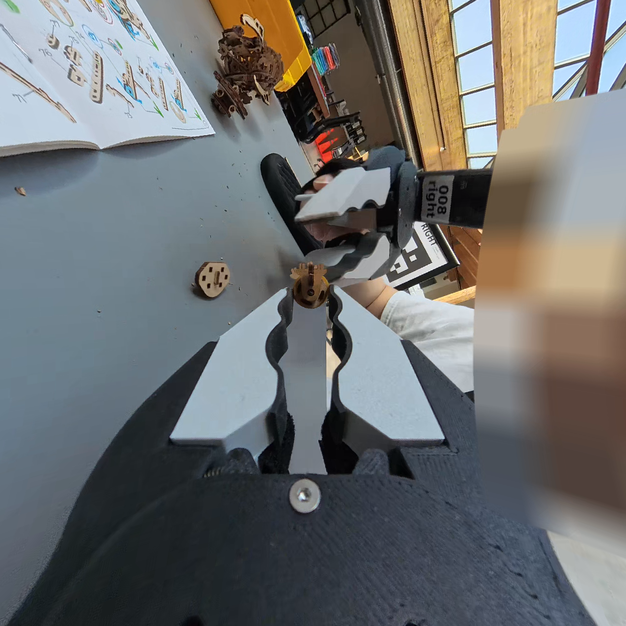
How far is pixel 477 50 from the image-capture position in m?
4.720

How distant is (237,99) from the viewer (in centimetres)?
26.8

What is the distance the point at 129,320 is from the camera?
0.378 feet

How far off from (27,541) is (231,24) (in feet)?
1.959

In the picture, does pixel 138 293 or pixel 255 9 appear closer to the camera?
pixel 138 293

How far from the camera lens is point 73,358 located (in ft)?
0.303

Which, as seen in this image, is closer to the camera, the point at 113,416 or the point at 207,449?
the point at 207,449

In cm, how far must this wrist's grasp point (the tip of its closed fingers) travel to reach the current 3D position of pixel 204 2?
49.2

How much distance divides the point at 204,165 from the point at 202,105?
86mm

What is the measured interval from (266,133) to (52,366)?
46.6 centimetres

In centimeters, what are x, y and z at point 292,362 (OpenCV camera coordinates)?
(-1.9, 4.7, 24.7)

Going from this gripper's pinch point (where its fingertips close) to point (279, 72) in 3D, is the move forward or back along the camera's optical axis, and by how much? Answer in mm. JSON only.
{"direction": "forward", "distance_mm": 197}

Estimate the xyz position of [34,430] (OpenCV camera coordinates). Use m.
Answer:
(-0.083, 0.035, 0.078)

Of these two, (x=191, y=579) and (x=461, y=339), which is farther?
(x=461, y=339)

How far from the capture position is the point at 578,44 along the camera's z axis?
12.633 feet

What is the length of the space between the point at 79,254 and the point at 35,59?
9.1 centimetres

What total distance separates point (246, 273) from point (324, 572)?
0.204 meters

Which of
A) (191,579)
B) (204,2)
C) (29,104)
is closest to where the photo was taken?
(191,579)

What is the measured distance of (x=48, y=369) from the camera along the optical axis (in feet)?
0.280

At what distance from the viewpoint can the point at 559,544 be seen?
216 mm

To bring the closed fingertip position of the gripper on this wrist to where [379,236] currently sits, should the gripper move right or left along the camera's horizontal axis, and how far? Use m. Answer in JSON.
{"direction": "right", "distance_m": 0.055}

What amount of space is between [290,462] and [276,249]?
0.710 ft

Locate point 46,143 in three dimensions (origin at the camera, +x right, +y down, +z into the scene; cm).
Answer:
(-9.9, -6.3, 9.8)

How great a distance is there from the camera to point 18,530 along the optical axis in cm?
6.9

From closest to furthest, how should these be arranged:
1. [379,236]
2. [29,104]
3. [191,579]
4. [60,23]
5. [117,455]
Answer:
[191,579]
[117,455]
[29,104]
[60,23]
[379,236]

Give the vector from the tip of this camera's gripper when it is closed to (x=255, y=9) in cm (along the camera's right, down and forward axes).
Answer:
(-8.4, -43.0, 23.2)

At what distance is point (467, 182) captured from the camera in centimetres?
21.3
